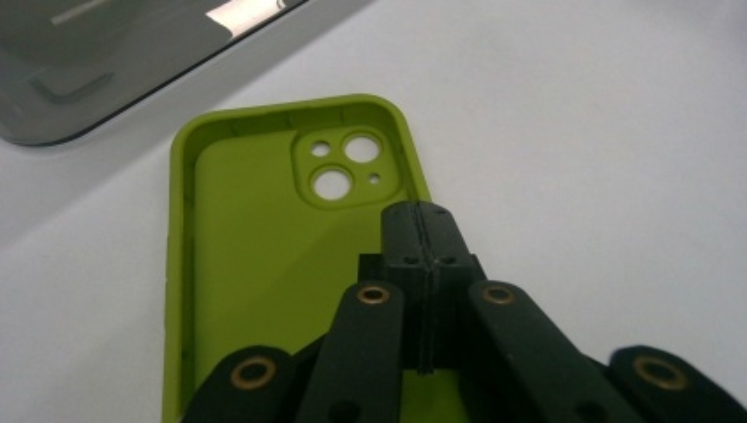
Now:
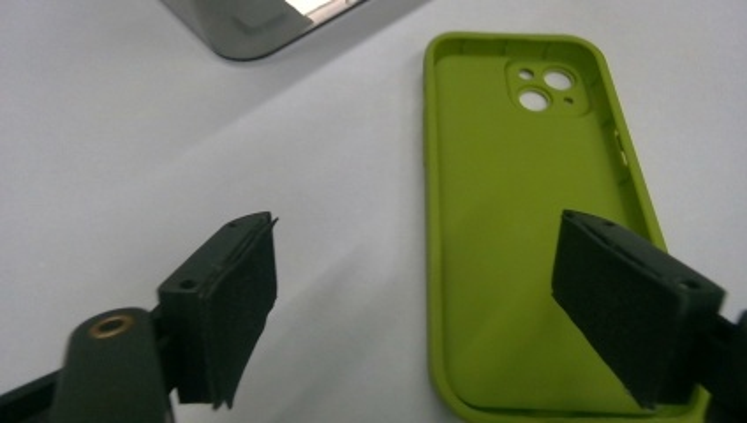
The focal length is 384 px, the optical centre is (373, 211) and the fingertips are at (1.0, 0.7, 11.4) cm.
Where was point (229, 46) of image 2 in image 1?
[26, 126]
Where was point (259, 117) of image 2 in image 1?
[63, 226]
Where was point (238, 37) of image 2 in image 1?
[41, 111]
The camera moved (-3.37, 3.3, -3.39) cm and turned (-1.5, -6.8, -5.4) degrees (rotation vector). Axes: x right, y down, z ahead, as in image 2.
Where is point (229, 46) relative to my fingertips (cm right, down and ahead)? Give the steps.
Match in image 1: (26, 126)
Lens distortion: small
Corrected for the turn = (26, 126) rotated by (1.5, 6.8, 5.4) degrees = (108, 96)
Disparity in x = 108 - 229 = -121 px
Pixels from centre = 108 - 373 = -265 px
Depth = (focal length * move right - pixels from centre * move ahead) / disparity = (384 * (-3.37) - (-265) * (-3.39)) / (-121) = (-1294.08 - 898.35) / (-121) = -2192.43 / (-121) = 18.1 cm
Right of the camera = (x - centre x) * depth / focal length = (229 - 373) * 18.1 / 384 = -6.8 cm
Down from the camera = (y - centre y) * depth / focal length = (46 - 211) * 18.1 / 384 = -7.8 cm
From the fingertips = (right, down, depth) - fingertips = (-6.8, -7.8, 18.1) - (1.0, 0.7, 11.4) = (-7.8, -8.5, 6.7) cm
Between the fingers? no
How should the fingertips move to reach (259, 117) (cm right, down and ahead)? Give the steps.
Match in image 1: (63, 226)
Lens distortion: small
Corrected for the turn = (63, 226) rotated by (1.5, 6.8, 5.4) degrees = (132, 190)
Disparity in x = 132 - 259 = -127 px
Pixels from centre = 132 - 373 = -241 px
Depth = (focal length * move right - pixels from centre * move ahead) / disparity = (384 * (-3.37) - (-241) * (-3.39)) / (-127) = (-1294.08 - 816.99) / (-127) = -2111.07 / (-127) = 16.6 cm
Right of the camera = (x - centre x) * depth / focal length = (259 - 373) * 16.6 / 384 = -4.9 cm
Down from the camera = (y - centre y) * depth / focal length = (117 - 211) * 16.6 / 384 = -4.1 cm
From the fingertips = (right, down, depth) - fingertips = (-4.9, -4.1, 16.6) - (1.0, 0.7, 11.4) = (-5.9, -4.8, 5.2) cm
Between the fingers? no
